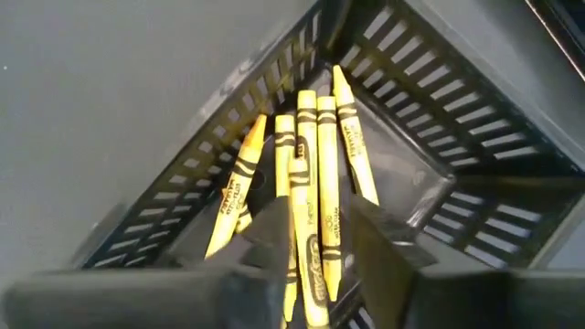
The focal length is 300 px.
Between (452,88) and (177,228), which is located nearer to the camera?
(452,88)

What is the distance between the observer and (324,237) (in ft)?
0.416

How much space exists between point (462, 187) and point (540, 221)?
3.7 centimetres

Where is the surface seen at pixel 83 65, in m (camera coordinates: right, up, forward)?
(-0.094, 0.044, 0.133)

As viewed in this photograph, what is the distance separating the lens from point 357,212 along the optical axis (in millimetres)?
94

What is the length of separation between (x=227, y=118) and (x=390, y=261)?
6.3 cm

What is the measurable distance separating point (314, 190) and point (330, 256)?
29mm

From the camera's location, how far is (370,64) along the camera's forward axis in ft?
0.397

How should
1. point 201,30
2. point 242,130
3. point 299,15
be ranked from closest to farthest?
point 299,15 < point 242,130 < point 201,30

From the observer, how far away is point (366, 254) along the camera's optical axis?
89mm

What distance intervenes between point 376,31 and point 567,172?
0.082 m

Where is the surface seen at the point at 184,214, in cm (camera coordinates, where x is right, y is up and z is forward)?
(-4.5, -2.2, 12.3)

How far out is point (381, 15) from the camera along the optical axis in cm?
10.4

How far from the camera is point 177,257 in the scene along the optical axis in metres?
0.135

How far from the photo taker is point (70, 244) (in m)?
0.133

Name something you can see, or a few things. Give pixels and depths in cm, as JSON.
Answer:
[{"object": "black bin", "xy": [430, 137], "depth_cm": 13.5}, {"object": "yellow crayon", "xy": [306, 228], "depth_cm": 12.1}]

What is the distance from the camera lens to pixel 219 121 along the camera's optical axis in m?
0.092

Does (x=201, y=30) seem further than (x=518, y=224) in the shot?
Yes
